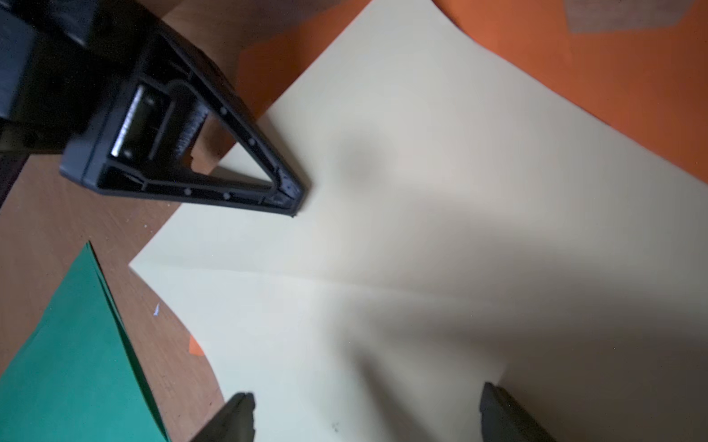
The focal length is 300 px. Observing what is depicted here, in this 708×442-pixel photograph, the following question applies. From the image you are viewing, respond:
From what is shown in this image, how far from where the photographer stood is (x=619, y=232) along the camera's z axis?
3.55 inches

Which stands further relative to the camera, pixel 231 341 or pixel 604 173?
pixel 231 341

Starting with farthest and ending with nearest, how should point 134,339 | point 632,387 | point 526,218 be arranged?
point 134,339 > point 526,218 > point 632,387

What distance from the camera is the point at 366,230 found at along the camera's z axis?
0.127 m

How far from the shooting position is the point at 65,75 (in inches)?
4.06

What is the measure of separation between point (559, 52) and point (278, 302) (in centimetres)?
14.8

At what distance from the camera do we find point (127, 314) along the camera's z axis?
0.199m

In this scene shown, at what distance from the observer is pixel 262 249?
0.151 meters

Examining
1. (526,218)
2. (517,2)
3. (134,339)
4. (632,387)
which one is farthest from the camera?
(134,339)

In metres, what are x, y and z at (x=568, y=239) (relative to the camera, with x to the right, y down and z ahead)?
(0.069, 0.006, 0.096)

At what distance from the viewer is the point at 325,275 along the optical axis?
131mm

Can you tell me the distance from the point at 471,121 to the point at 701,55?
68 millimetres

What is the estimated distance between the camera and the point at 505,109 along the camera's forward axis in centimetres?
11.7

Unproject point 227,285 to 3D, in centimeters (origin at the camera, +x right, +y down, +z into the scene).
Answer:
(-6.6, 3.1, 15.7)

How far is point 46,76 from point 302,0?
0.487 feet

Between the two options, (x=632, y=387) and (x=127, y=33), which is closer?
(x=632, y=387)

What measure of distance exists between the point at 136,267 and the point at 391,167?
18.3 cm

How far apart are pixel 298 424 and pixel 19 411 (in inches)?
10.29

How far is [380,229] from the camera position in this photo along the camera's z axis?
0.409ft

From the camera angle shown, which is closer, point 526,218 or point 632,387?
point 632,387

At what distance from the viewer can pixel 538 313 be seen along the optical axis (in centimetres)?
9.4

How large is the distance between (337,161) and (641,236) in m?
0.112

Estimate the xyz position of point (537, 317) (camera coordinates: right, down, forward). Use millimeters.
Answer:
(59, 29, 94)
